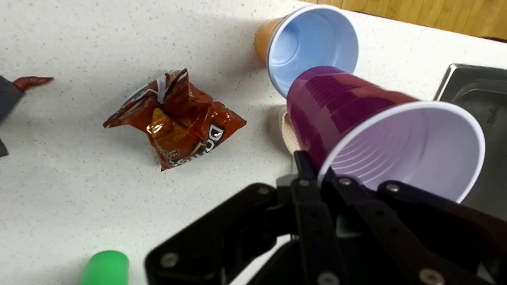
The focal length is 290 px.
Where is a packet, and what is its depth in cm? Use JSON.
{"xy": [187, 123], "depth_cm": 32.8}
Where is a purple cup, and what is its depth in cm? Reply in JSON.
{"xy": [382, 135], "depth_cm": 20.4}
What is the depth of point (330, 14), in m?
0.258
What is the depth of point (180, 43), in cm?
35.2
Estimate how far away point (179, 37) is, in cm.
34.9
